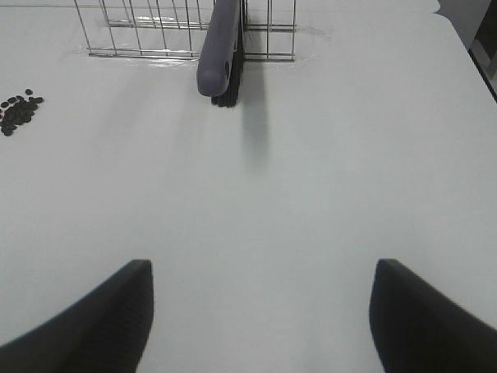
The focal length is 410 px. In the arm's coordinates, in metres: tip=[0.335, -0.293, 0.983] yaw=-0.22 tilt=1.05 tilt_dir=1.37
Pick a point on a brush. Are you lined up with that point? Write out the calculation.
Brush: pixel (223, 48)
Spot straight below the gripper: below the picture
Gap right in the picture ≈ -0.035 m
Gap up in the picture ≈ 0.289 m
Picture right, in the arm's axes = (cos(yaw), sin(yaw)) = (cos(-0.22), sin(-0.22)) = (0.976, -0.218)
Picture up, in the arm's axes = (-sin(yaw), cos(yaw)) = (0.218, 0.976)
Move = gap right · picture right + gap up · picture up = -0.035 · (0.976, -0.218) + 0.289 · (0.218, 0.976) = (0.029, 0.290) m
Target = tip + move = (0.335, -0.293) + (0.029, 0.290) = (0.364, -0.003) m
Distance to move = √(0.029² + 0.290²) = 0.291 m
Lined up (within 0.02 m)? 0.291 ≥ 0.02, so no
